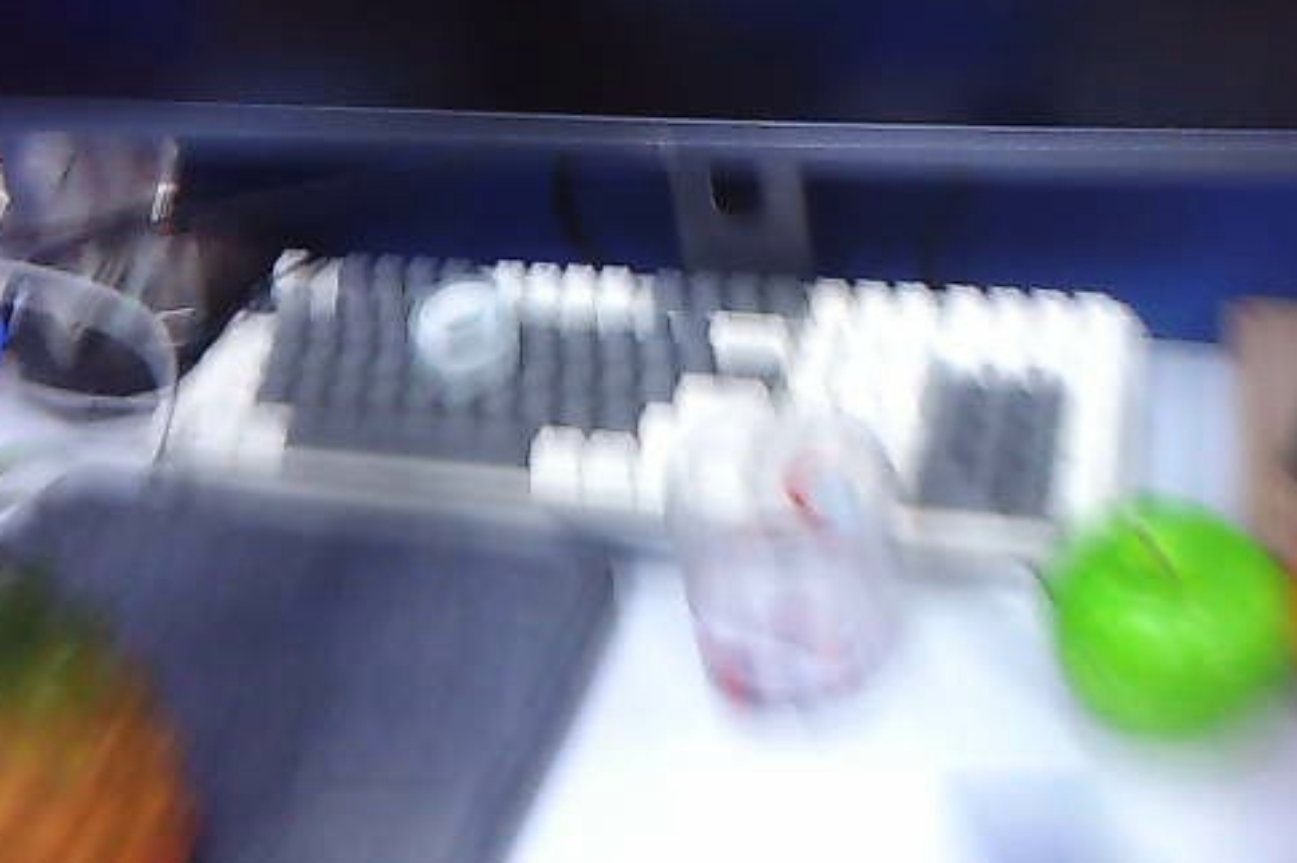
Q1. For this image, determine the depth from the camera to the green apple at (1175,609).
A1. 0.392 m

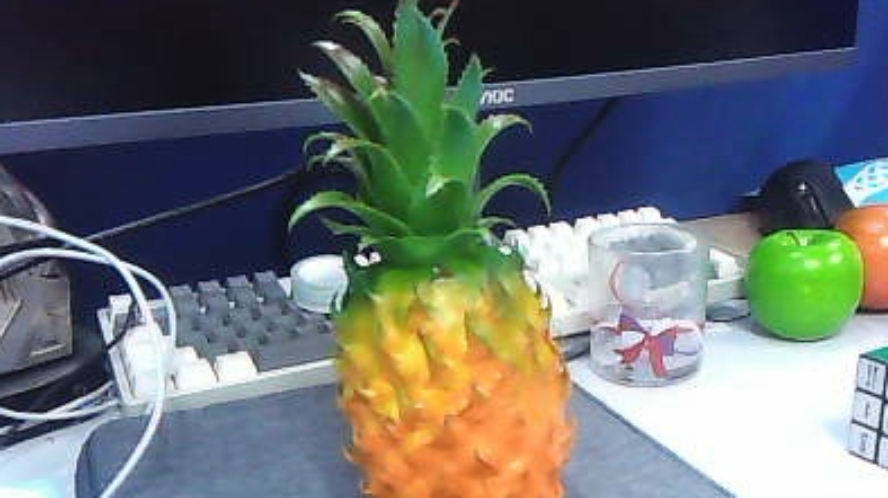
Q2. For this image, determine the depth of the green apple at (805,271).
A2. 0.694 m

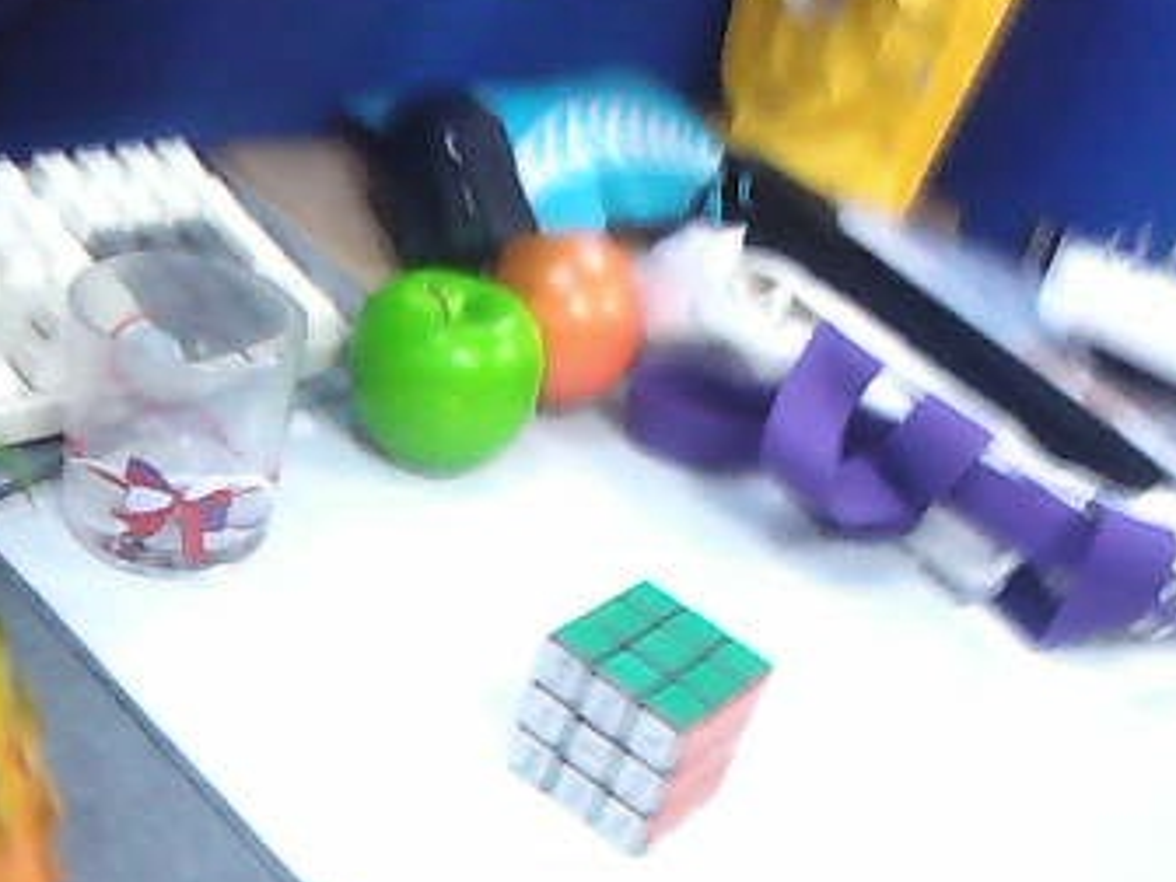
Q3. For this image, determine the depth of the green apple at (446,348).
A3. 0.624 m

